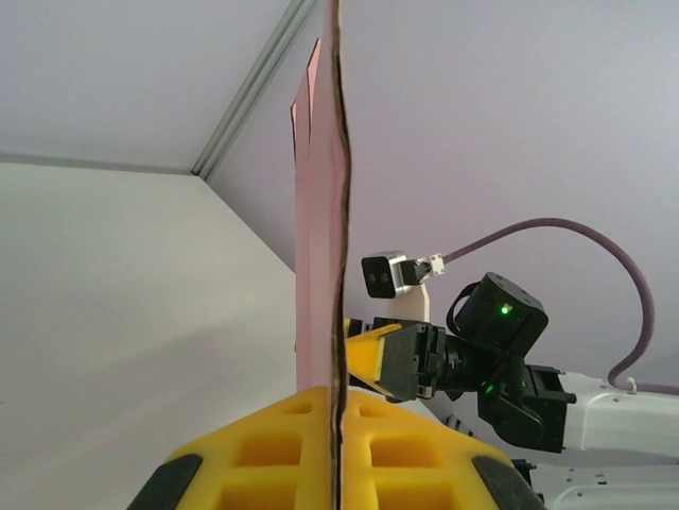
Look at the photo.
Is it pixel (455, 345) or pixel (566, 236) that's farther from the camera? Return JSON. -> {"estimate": "pixel (566, 236)"}
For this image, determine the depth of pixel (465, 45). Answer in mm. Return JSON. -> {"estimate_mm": 687}
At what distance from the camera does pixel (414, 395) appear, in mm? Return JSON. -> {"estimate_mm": 338}
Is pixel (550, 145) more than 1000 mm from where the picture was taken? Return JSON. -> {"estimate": false}
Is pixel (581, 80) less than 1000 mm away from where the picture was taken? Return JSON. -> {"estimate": true}
